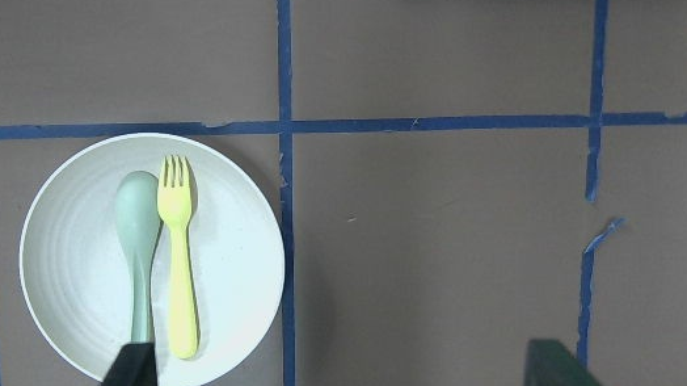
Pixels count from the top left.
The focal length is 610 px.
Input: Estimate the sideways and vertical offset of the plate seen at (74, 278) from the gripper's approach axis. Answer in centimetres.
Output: 19.1 centimetres to the left, 8.1 centimetres down.
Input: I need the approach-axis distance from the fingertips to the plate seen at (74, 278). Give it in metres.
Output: 0.306 metres.
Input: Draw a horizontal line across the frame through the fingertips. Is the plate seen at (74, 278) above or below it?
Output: Above.
